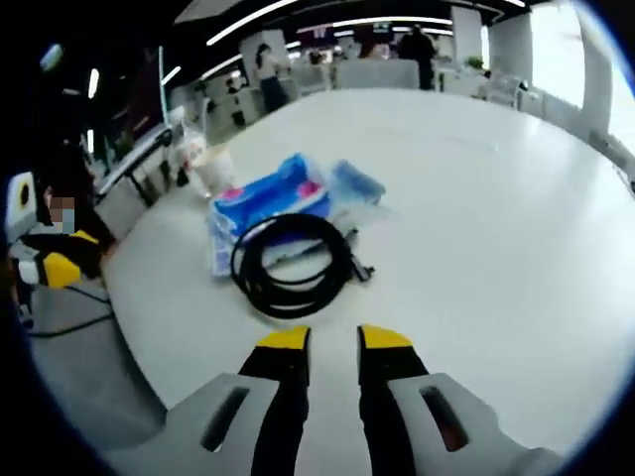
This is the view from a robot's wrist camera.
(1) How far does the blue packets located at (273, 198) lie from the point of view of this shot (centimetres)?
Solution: 24.7 cm.
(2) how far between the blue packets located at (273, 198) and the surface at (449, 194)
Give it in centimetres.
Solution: 21.9 cm.
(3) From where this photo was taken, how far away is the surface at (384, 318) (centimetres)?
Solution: 14.9 cm.
